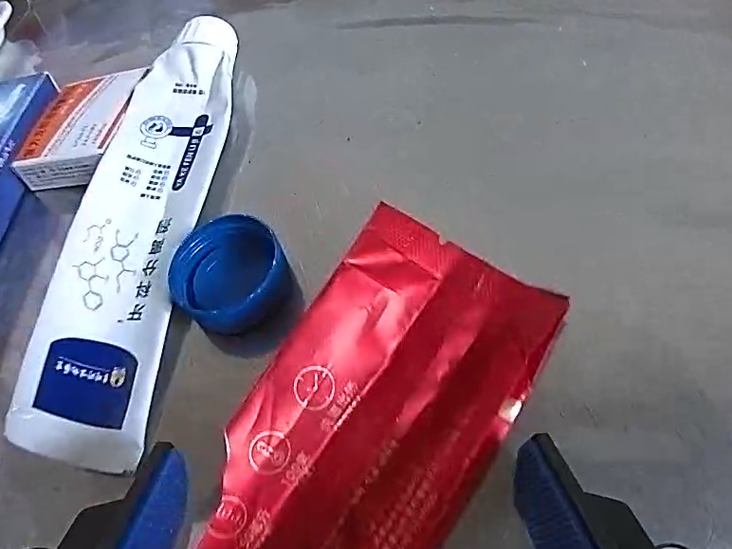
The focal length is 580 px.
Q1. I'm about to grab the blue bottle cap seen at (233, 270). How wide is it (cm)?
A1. 3.2 centimeters

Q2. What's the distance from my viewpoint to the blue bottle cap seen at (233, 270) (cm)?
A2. 15.4 centimeters

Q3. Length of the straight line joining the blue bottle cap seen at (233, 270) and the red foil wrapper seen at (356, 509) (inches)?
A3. 2.8 inches

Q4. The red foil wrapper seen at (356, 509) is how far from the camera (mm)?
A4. 116 millimeters

